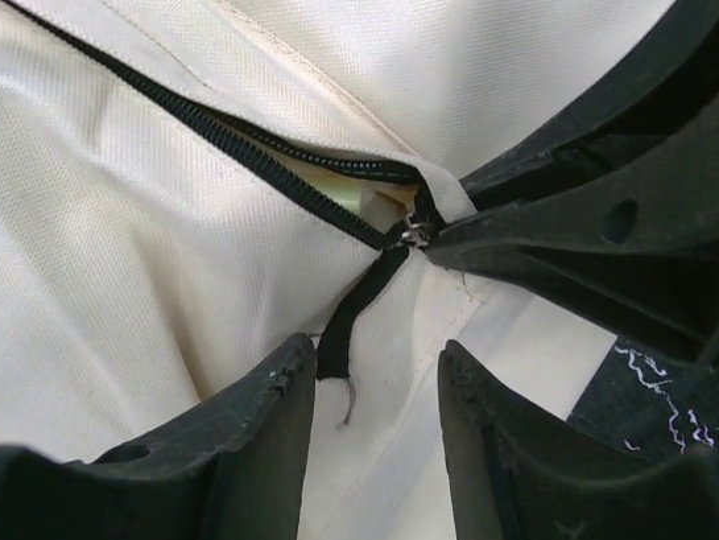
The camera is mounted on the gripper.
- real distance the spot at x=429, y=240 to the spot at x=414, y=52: 0.054 m.
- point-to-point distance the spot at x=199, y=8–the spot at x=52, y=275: 0.077 m.
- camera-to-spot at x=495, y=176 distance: 0.147 m.
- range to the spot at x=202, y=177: 0.144 m.
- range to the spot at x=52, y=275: 0.147 m.
